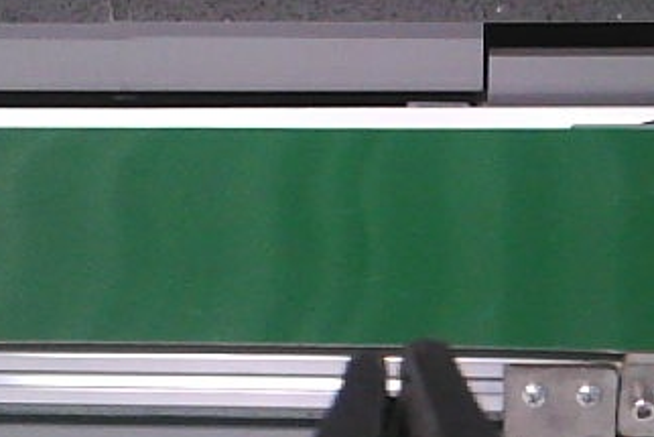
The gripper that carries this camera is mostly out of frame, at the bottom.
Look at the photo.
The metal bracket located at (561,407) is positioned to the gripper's right.
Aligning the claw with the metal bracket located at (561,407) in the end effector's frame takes 47 millimetres right and 105 millimetres down.
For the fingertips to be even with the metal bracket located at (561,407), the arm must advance 155 millimetres.
